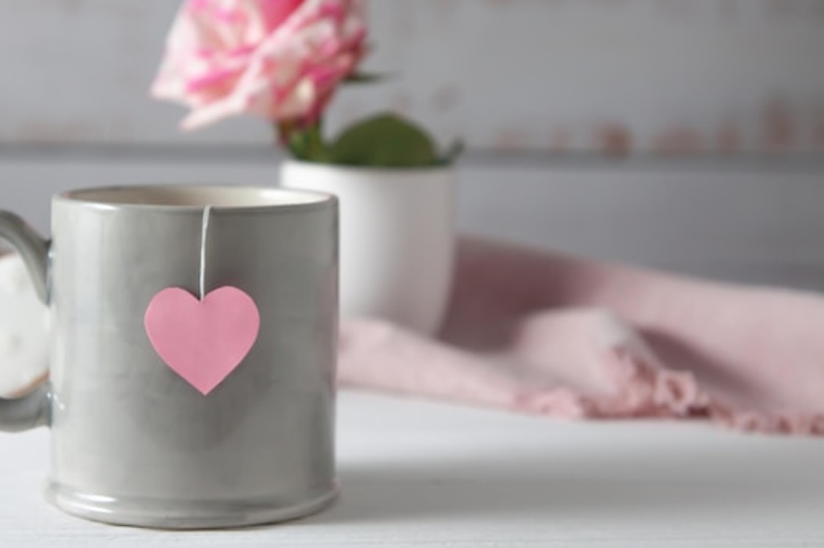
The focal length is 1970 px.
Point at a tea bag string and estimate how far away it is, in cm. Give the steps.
Position in the image: (203, 250)
Edge pixels: (200, 297), (206, 205)
Size in pixels = sqrt((206 - 200)**2 + (297 - 205)**2) = 92 px
Real size ~ 2.6 cm
Distance = focal length * real size / size in pixels = 1970 * 2.6 / 92 = 55.7 cm
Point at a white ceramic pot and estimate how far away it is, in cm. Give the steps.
Position in the image: (389, 239)
Edge pixels: (350, 166), (436, 330)
Size in pixels = sqrt((436 - 350)**2 + (330 - 166)**2) = 185 px
Real size ~ 8.0 cm
Distance = focal length * real size / size in pixels = 1970 * 8.0 / 185 = 85.2 cm
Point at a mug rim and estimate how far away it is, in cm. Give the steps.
Position in the image: (195, 198)
Edge pixels: (53, 198), (335, 198)
Size in pixels = 335 - 53 = 282 px
Real size ~ 8.9 cm
Distance = focal length * real size / size in pixels = 1970 * 8.9 / 282 = 62.2 cm
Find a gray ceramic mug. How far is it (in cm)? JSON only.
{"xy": [133, 384], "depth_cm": 56.6}
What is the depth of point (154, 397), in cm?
56.4
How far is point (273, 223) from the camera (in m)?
0.568
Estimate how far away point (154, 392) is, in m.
0.564
